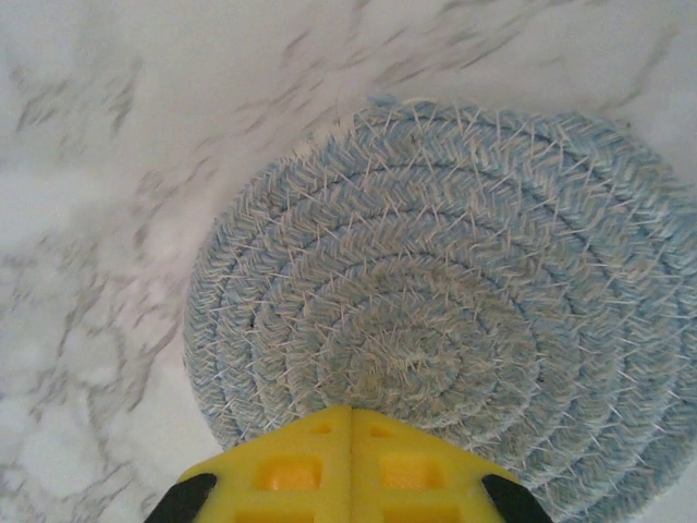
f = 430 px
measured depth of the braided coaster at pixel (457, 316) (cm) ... 8.6
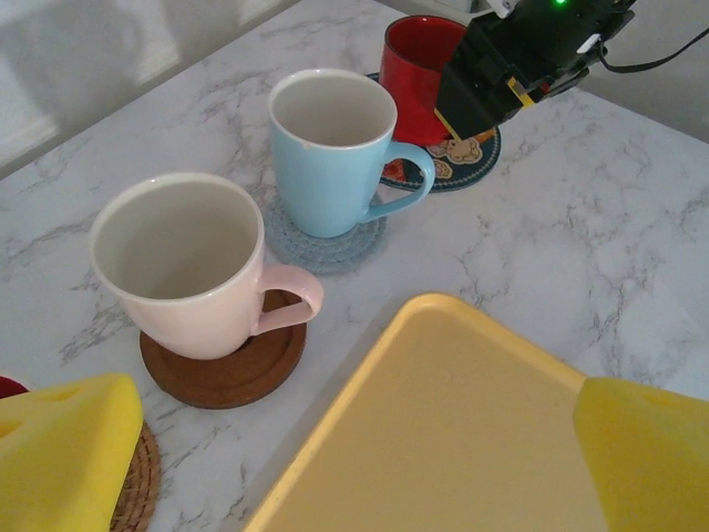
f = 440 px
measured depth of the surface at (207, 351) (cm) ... 25.5
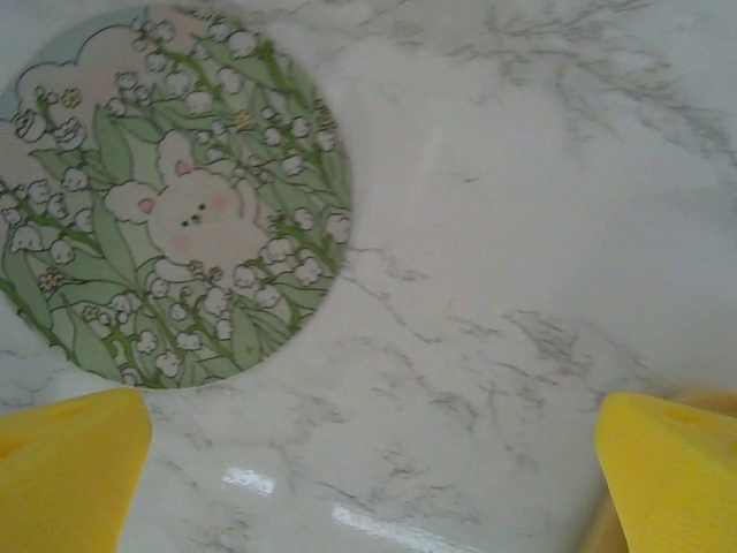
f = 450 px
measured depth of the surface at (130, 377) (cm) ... 22.1
